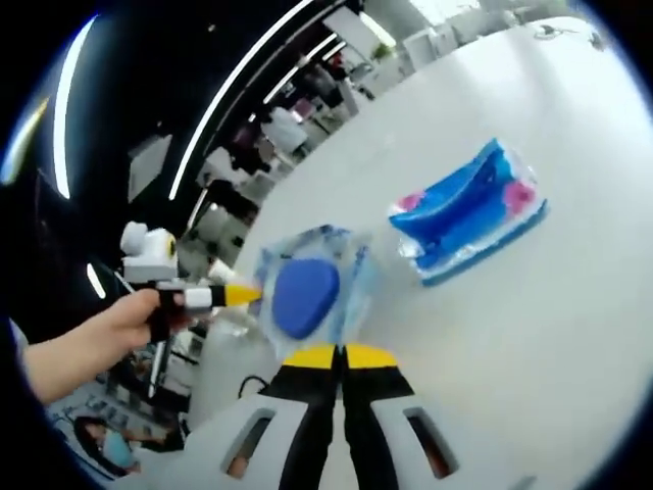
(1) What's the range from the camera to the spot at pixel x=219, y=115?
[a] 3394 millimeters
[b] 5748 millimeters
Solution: [a]
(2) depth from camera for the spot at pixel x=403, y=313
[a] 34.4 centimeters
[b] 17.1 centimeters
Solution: [b]
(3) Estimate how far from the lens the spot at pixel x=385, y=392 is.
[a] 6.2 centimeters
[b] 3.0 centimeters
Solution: [a]
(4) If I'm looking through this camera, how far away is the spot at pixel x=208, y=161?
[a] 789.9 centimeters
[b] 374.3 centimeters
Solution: [b]
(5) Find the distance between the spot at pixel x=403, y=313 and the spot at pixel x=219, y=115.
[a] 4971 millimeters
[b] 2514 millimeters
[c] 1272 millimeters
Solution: [a]
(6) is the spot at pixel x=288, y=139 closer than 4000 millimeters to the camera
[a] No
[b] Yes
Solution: [b]
